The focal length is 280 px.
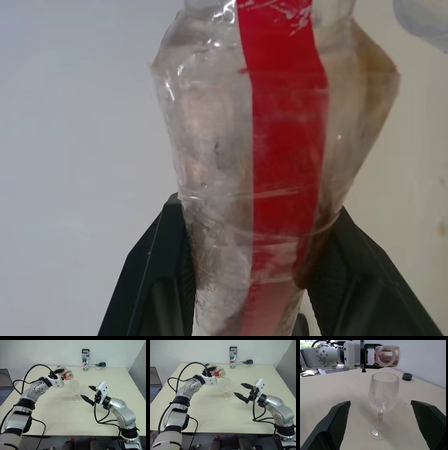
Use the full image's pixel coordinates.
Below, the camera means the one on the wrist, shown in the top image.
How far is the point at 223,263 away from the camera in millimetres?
67

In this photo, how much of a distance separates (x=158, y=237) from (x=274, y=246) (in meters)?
0.028

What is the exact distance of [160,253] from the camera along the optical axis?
0.211 feet

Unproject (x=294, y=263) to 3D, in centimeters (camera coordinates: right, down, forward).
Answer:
(1.6, 2.2, 6.5)

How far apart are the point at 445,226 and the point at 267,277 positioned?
0.231 m

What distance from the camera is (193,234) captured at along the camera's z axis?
68 mm

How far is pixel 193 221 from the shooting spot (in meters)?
0.066

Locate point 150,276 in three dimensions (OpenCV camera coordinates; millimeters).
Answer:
(-16, 24, 61)

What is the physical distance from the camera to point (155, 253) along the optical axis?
0.211 ft

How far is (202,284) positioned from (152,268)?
0.021 metres

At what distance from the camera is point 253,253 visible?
0.063 m

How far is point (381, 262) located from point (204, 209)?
4.4cm

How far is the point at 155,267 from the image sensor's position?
0.062 metres

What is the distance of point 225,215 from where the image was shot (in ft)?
0.200

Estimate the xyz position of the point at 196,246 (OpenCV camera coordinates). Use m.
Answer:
(-0.007, 0.019, 0.070)

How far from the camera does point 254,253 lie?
0.063 m
